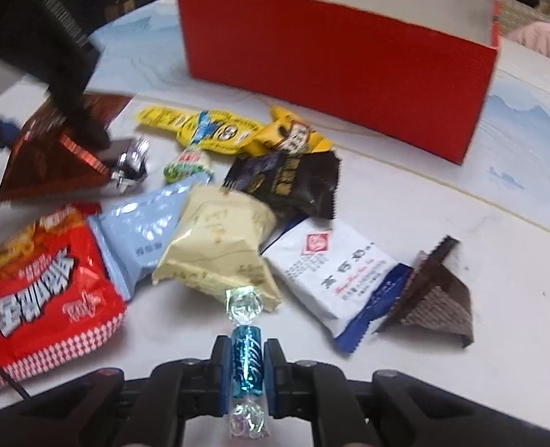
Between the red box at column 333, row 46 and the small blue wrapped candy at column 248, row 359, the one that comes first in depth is the small blue wrapped candy.
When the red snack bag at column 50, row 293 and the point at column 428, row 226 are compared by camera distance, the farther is the point at column 428, row 226.
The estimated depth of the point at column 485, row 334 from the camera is 19.0 centimetres.
